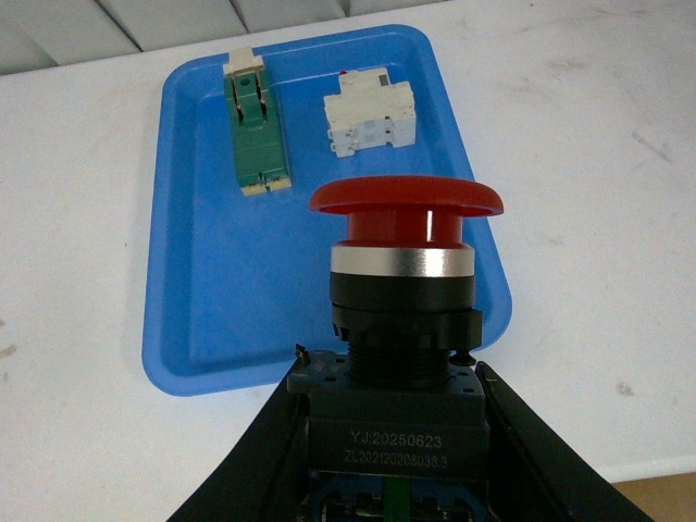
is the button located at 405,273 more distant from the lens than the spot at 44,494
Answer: no
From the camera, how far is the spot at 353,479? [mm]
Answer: 75 millimetres.
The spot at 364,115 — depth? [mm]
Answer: The depth is 369 millimetres.
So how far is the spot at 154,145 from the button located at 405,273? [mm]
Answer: I get 422 millimetres.
